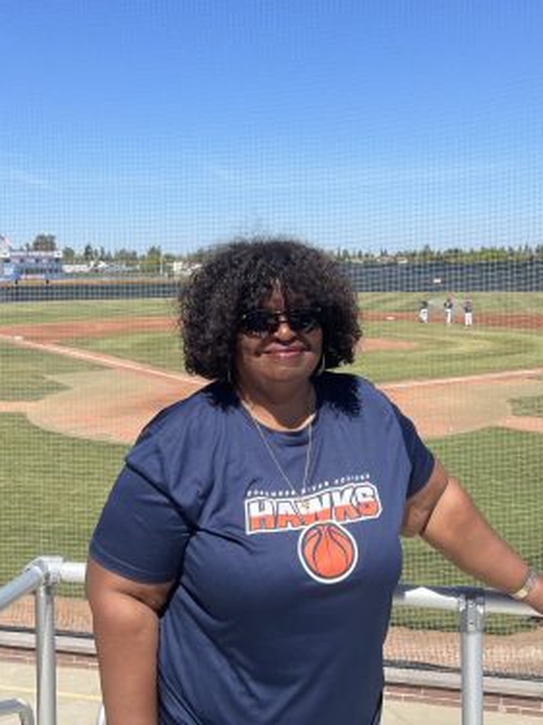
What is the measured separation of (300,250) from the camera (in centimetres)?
180

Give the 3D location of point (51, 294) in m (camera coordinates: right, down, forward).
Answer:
(-4.60, -1.41, 18.13)

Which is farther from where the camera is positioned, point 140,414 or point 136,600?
point 140,414

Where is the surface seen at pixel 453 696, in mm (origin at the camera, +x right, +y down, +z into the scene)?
(1001, 1835, 5022)

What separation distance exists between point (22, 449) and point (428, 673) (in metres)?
8.55

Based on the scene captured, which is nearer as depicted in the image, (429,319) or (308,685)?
(308,685)

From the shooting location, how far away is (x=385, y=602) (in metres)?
1.62

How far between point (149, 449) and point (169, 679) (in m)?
0.44

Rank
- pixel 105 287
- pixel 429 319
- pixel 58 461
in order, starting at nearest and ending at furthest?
pixel 58 461
pixel 105 287
pixel 429 319

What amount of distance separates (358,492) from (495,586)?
50 centimetres

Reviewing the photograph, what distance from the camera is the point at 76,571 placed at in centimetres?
197

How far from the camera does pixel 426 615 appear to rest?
6.37 m

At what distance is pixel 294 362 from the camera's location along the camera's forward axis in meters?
1.66

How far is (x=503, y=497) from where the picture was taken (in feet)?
31.1

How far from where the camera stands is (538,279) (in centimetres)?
1434

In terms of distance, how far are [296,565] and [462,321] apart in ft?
104

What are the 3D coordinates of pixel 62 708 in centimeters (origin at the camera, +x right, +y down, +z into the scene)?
(-110, 181, 477)

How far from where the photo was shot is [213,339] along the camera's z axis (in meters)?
1.71

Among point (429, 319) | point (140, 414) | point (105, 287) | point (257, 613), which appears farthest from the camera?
point (429, 319)

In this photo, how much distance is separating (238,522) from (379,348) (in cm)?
2308

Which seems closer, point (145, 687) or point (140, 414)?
point (145, 687)

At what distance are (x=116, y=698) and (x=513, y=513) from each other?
7776 mm

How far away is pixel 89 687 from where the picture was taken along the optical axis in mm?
5025
